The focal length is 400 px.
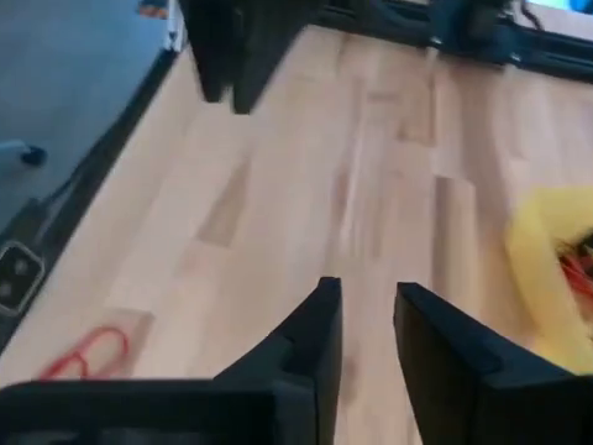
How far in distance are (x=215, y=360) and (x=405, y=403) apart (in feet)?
0.48

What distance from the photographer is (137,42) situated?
188.0 centimetres

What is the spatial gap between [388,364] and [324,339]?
26.4cm

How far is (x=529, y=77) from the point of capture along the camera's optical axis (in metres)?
0.51

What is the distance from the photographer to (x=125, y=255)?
352mm

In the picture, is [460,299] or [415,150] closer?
[460,299]

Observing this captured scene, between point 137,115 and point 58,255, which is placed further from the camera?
point 137,115

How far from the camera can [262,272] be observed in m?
0.35

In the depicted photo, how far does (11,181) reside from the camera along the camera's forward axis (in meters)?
1.45

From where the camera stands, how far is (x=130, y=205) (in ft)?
1.24

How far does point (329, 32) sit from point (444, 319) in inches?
21.01

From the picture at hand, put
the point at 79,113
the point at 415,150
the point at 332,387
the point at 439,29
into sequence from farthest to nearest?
the point at 79,113 → the point at 439,29 → the point at 415,150 → the point at 332,387

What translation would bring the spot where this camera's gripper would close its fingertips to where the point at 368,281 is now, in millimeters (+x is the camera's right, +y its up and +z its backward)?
(42, -32, -239)

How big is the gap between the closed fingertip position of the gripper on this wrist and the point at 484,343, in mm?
43

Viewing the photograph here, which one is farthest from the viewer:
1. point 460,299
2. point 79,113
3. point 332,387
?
point 79,113

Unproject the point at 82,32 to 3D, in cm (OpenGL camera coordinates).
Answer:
(-95.4, 85.0, -188.9)

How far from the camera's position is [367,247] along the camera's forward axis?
14.34 inches

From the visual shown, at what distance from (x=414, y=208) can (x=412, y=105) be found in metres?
0.15

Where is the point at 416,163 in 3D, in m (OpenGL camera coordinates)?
(0.130, 0.063, -0.421)

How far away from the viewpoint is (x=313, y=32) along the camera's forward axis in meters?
0.53

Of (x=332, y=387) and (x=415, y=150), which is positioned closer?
(x=332, y=387)

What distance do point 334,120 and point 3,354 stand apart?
1.170ft

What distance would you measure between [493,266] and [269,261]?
0.678ft

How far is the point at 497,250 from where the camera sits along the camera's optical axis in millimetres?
368

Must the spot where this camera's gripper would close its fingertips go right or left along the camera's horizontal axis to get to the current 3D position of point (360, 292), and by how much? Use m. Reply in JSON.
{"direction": "right", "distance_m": 0.034}

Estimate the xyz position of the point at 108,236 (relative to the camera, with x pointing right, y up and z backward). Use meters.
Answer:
(-0.160, -0.012, -0.360)

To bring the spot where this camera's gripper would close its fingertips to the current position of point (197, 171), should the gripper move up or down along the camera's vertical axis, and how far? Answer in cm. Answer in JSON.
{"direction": "up", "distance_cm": 6.9}
